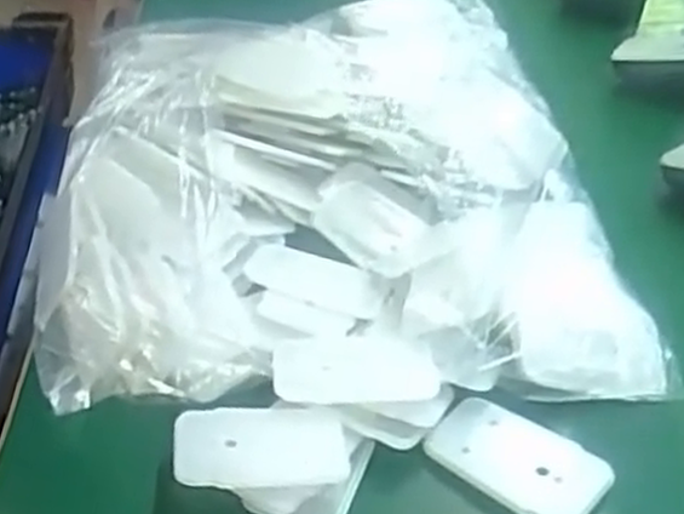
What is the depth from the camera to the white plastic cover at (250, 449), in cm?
38.9
